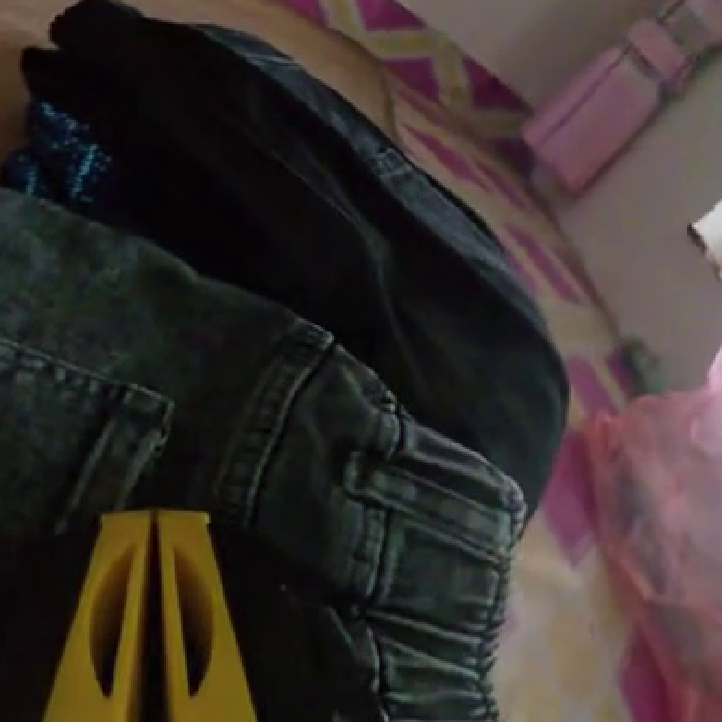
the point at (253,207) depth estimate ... 23.8cm
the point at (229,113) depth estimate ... 24.9cm
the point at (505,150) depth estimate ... 180.4cm
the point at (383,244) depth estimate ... 27.0cm
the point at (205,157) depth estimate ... 24.0cm
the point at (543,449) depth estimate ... 28.6cm
